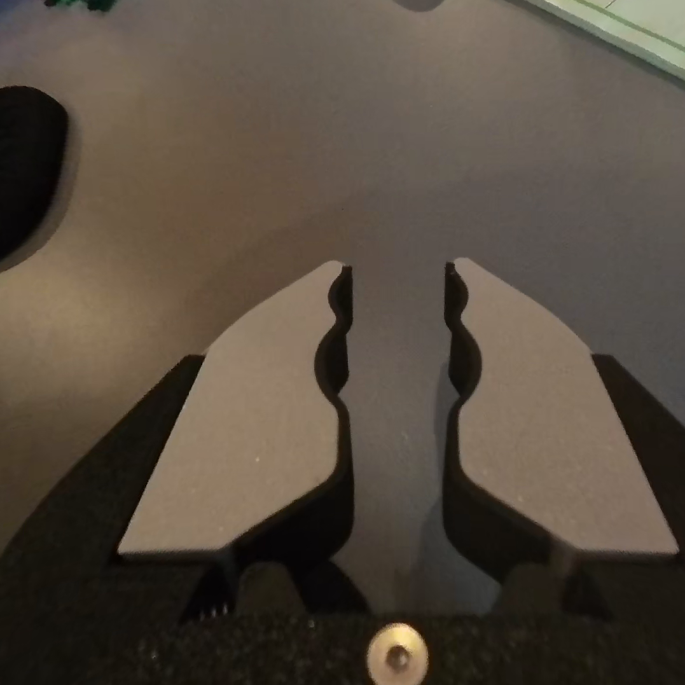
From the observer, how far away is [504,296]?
10.7 cm

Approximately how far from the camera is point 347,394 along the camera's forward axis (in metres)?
0.198

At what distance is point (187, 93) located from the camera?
0.295 m

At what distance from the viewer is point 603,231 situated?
178 millimetres

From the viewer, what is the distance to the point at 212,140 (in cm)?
27.4

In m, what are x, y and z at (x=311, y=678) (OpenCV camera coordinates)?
(-0.002, 0.031, 0.052)

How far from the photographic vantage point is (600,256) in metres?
0.175

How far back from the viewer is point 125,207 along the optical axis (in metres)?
0.281

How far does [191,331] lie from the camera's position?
23.7 cm

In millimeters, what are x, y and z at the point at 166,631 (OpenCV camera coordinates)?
(-18, 30, 61)

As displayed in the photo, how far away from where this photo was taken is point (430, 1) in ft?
0.812
